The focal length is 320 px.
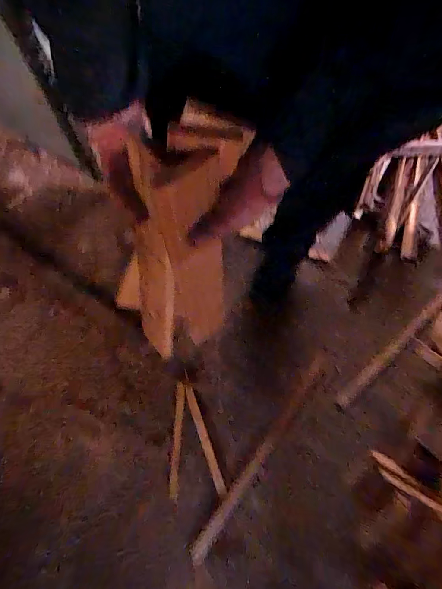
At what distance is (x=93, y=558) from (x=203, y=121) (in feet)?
2.470

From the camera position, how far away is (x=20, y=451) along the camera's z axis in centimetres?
63.9

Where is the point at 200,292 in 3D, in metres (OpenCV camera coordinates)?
(-0.051, -0.007, 0.779)

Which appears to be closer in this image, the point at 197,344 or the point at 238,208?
the point at 238,208

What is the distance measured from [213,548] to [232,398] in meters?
0.277

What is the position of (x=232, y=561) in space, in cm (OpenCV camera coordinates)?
(2.1, 50.9, 63.7)

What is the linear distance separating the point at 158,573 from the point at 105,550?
0.353 feet

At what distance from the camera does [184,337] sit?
773mm

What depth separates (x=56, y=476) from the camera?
641 millimetres

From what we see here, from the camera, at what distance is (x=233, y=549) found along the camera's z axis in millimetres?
654

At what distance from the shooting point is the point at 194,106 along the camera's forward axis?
1.087ft

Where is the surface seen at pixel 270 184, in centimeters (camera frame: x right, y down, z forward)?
(5.5, -12.2, 34.6)

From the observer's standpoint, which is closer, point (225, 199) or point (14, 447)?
point (225, 199)

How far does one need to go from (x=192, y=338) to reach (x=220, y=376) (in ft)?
0.365

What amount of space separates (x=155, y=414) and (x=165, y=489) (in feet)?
0.484

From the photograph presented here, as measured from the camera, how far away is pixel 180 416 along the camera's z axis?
0.716m

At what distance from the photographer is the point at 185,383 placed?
0.739 meters

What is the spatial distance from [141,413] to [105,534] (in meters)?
0.220

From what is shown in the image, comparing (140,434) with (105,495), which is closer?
(105,495)

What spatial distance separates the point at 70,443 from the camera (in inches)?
26.98

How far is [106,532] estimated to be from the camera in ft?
2.063
